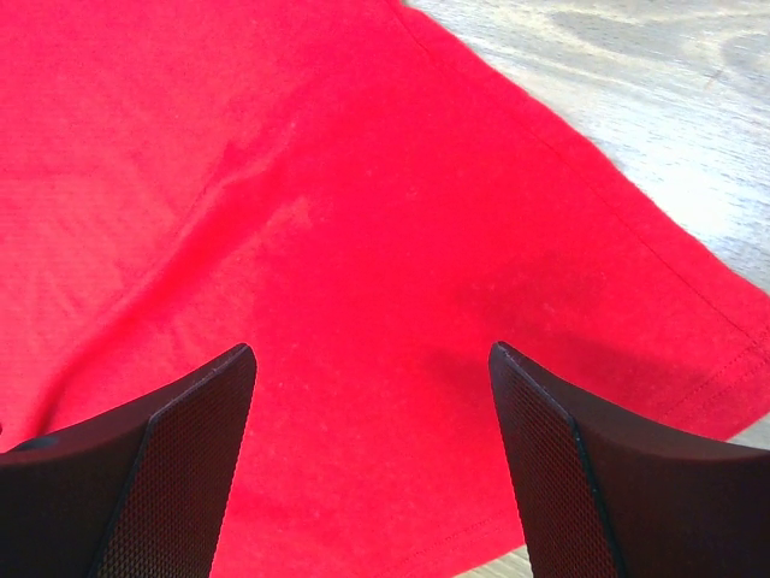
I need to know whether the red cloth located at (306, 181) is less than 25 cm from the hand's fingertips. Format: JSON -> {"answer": true}
